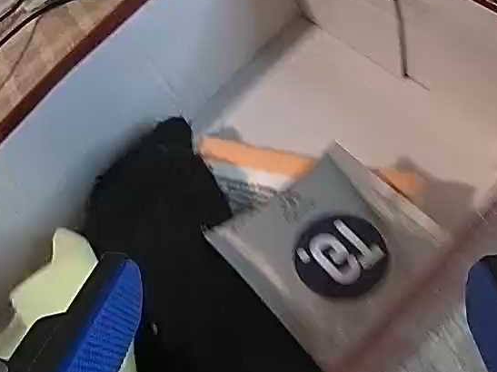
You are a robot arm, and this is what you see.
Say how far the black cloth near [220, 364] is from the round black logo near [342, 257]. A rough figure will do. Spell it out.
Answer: six centimetres
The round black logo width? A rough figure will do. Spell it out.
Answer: four centimetres
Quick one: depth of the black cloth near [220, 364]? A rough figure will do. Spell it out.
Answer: nineteen centimetres
